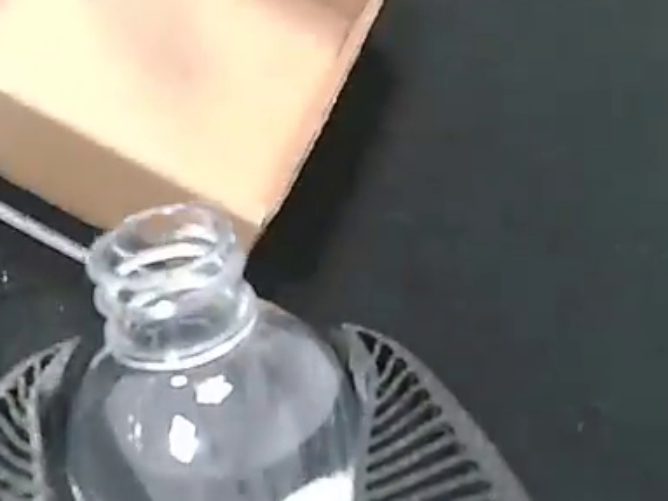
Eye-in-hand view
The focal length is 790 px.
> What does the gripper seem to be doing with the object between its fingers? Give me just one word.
Grasping
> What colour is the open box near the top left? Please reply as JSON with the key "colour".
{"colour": "tan"}
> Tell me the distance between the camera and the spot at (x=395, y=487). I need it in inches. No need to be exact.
4 inches
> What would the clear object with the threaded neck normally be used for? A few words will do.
Holding liquids
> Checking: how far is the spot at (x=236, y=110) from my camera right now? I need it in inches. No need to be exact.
12 inches
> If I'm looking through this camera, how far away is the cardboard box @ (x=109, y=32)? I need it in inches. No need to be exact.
12 inches
